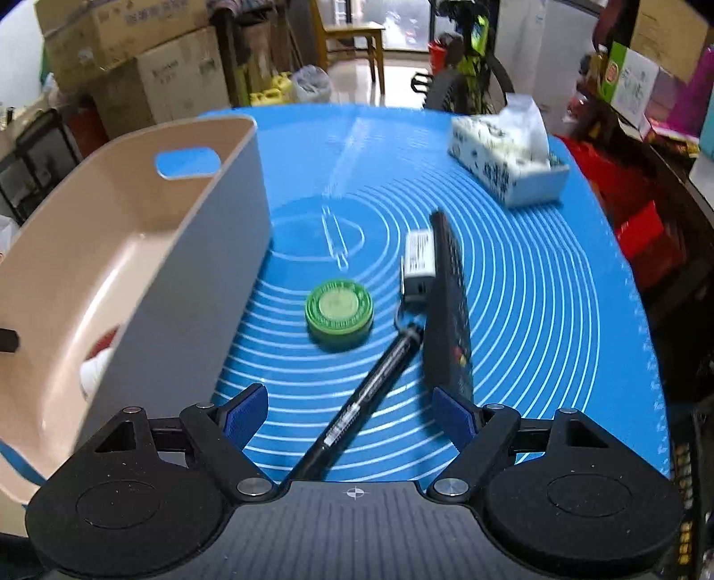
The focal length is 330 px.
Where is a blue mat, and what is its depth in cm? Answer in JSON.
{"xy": [558, 312], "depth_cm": 24.8}
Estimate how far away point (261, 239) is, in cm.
26.0
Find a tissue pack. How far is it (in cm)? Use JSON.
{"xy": [504, 165], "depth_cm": 29.6}
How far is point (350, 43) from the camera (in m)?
2.003
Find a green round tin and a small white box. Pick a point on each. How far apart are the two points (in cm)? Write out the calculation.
Green round tin: at (338, 312), depth ≈ 23.2 cm
Small white box: at (420, 263), depth ≈ 23.7 cm
Difference in the image plane ≈ 6.9 cm
Depth difference = 23.7 - 23.2 = 0.5 cm
Straight-line distance = sqrt(difference in the image plane^2 + depth difference^2) = sqrt(6.9^2 + 0.5^2) = 6.9 cm
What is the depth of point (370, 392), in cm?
20.3
